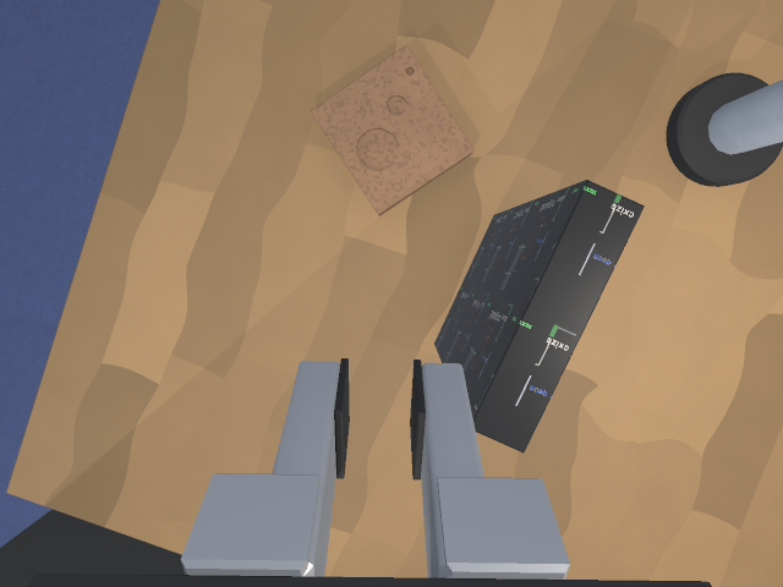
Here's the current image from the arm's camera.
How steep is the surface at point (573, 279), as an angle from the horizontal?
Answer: Roughly 0 deg.
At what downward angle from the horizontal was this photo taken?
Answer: Roughly 85 deg.
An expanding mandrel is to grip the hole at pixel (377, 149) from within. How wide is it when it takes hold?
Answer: Roughly 3 cm.
